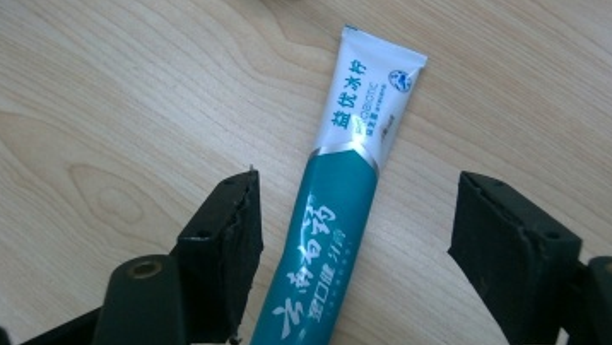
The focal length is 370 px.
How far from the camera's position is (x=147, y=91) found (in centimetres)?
19.7

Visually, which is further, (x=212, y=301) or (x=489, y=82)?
(x=489, y=82)

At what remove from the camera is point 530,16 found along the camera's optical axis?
0.20 m

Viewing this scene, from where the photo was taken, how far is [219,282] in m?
0.07

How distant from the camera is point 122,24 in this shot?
0.21 meters

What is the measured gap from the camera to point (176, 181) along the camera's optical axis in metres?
0.18

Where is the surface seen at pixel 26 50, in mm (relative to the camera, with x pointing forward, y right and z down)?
(204, -147, -65)

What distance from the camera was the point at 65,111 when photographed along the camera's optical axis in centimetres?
19.5

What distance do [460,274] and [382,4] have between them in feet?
0.49

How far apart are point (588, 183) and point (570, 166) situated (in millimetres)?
12

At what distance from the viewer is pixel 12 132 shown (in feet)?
0.63

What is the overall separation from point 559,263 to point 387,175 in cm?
11.9

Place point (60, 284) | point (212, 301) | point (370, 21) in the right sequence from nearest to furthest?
point (212, 301), point (60, 284), point (370, 21)

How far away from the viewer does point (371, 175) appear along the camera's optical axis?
0.17m

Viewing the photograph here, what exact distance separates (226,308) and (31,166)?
169 mm

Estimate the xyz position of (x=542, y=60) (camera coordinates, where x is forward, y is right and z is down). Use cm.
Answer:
(19.6, 13.0, -6.1)

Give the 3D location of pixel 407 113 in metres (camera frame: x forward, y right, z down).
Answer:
(0.190, 0.053, -0.031)

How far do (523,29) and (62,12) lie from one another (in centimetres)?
25.5

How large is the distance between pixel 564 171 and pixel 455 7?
10.7 centimetres

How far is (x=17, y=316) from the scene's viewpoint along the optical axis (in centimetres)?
17.2

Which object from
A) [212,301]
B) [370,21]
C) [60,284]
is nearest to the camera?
[212,301]

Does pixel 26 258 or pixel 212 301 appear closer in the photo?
pixel 212 301

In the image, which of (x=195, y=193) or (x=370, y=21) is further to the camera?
(x=370, y=21)
